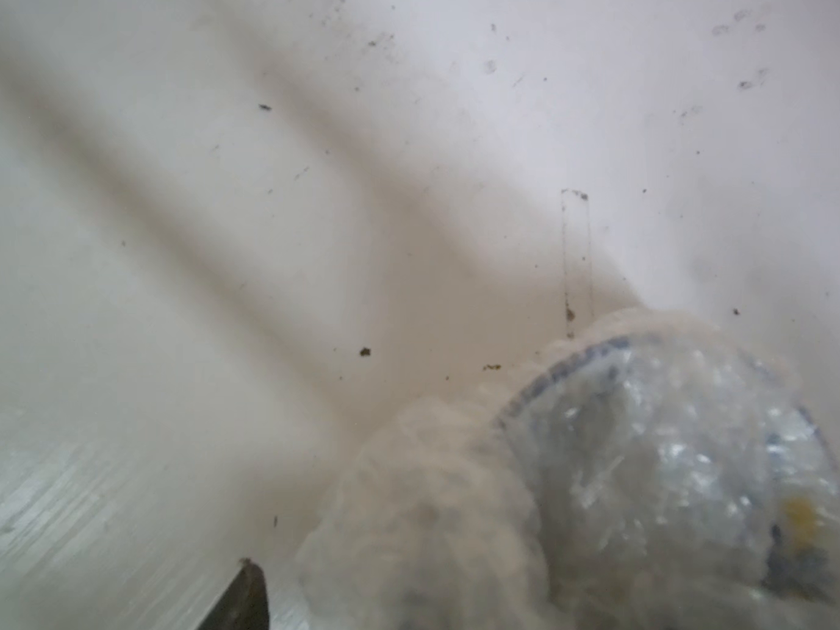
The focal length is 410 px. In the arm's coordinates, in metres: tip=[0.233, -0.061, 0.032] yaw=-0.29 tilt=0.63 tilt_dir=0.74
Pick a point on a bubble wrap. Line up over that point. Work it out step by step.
Bubble wrap: pixel (511, 600)
Going straight down, the gripper lands at: (340, 550)
Gap right in the image ≈ 0.019 m
Gap up in the image ≈ 0.007 m, after correcting for the viewing angle (in raw pixels, the point is below the landing spot)
Image right, in the arm's axes = (cos(yaw), sin(yaw)) = (cos(-0.29), sin(-0.29)) = (0.958, -0.286)
Image up, in the arm's axes = (-sin(yaw), cos(yaw)) = (0.286, 0.958)
Move = gap right × image right + gap up × image up = 0.019 × (0.958, -0.286) + 0.007 × (0.286, 0.958) = (0.020, 0.001) m
New position = tip + move = (0.233, -0.061) + (0.020, 0.001) = (0.253, -0.060) m
Length of the move = √(0.020² + 0.001²) = 0.02002 m
Already lined up (within 0.02 m)? 0.02002 ≥ 0.02, so no
